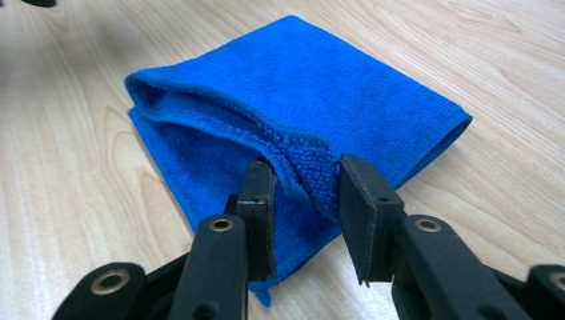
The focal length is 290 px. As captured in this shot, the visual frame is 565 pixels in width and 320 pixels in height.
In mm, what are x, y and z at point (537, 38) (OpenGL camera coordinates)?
(189, 90, -213)

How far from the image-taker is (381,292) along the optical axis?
12.8 centimetres

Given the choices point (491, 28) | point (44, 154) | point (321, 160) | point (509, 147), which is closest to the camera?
point (321, 160)

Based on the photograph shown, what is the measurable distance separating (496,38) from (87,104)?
0.312m

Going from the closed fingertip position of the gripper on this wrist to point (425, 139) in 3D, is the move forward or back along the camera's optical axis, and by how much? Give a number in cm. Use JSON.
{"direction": "forward", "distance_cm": 2.7}

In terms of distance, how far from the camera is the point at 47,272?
14.6 cm

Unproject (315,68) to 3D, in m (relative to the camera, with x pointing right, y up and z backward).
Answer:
(0.021, 0.058, -0.185)

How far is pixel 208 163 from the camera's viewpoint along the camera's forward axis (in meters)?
0.159

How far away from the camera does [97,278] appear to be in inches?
2.22

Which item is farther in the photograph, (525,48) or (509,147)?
(525,48)

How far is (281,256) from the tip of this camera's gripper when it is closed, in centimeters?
3.2

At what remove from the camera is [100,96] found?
0.219 metres

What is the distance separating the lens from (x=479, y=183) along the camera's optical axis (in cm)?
15.3

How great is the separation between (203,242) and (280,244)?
0.190ft

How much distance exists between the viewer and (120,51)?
251mm

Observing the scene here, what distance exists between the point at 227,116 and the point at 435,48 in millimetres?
178

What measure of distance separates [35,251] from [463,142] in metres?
0.245

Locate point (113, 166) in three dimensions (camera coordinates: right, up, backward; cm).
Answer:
(-10.5, -0.4, -18.1)

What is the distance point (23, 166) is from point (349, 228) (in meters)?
0.214

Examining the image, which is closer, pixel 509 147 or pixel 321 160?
pixel 321 160

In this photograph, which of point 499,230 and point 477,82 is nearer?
point 499,230

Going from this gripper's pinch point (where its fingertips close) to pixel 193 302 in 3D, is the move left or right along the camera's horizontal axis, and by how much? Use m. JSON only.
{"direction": "left", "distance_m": 0.023}

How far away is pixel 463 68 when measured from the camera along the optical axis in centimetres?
20.2

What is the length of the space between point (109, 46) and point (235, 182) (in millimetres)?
206

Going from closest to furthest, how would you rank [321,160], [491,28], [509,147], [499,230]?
[321,160] → [499,230] → [509,147] → [491,28]

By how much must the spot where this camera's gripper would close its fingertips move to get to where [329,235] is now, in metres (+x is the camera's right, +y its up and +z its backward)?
(0.011, -0.025, -0.007)

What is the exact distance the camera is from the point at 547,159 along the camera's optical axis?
157mm
